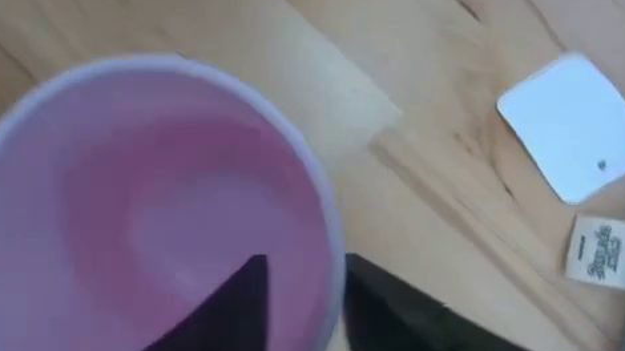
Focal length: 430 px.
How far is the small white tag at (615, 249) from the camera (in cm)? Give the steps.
Real size ≈ 2.4 cm
Opposite edges: (608, 286), (621, 221)
Apparent size = √((621 − 608)² + (286 − 221)²) = 66 px
Depth = focal length × real size ÷ apparent size = 430 × 2.4 ÷ 66 = 15.6 cm
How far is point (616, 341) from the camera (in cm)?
16.1
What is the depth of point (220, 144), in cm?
13.2
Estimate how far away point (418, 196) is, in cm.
17.0
